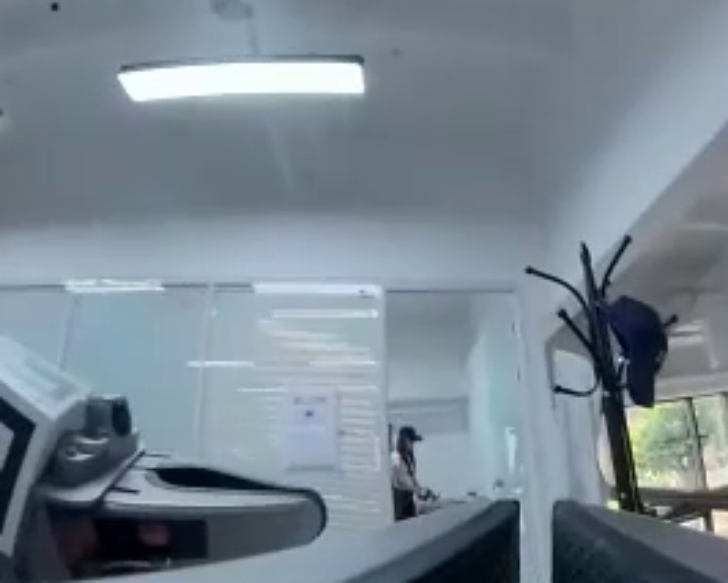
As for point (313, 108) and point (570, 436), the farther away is point (313, 108).
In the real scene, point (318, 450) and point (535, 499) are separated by 4.4 feet, point to point.
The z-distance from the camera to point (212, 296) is 9.3 feet.
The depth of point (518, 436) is 8.3 feet.
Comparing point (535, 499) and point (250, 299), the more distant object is point (250, 299).
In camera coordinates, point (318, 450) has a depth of 8.0 feet.
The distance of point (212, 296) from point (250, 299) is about 0.8 feet.
